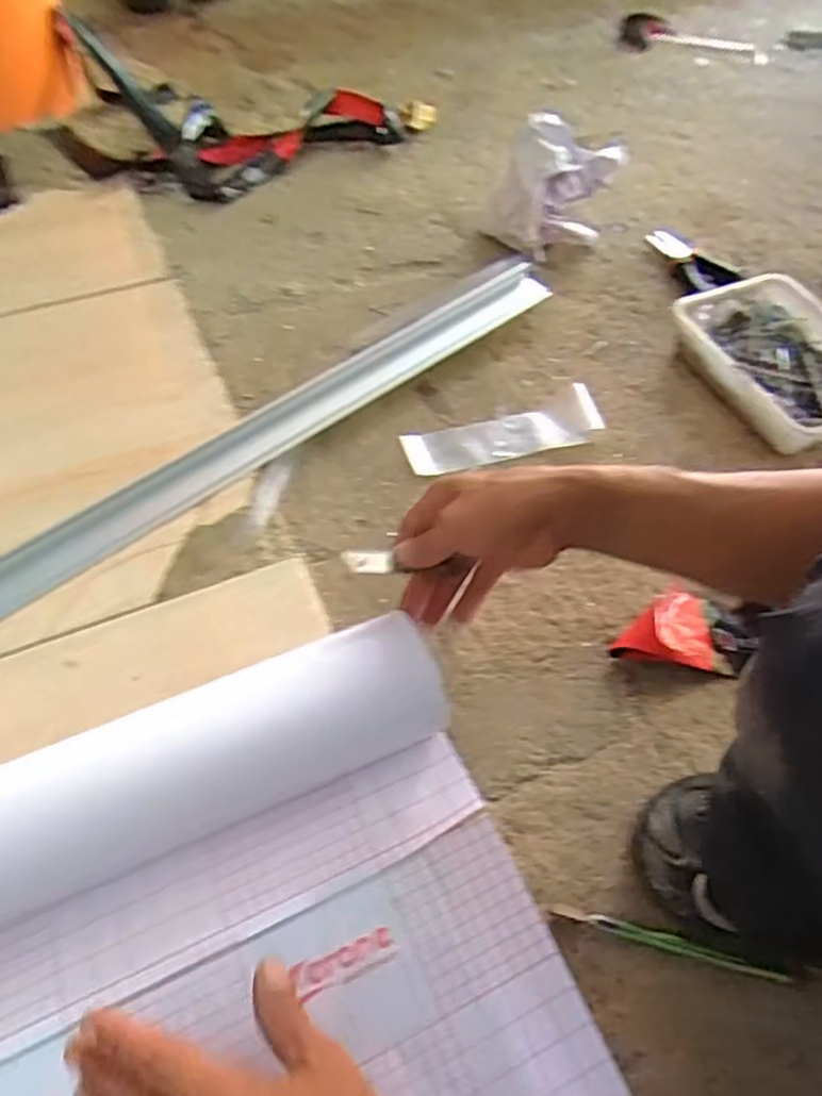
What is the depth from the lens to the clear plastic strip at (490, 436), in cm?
72.7
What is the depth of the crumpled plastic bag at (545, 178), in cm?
90.2
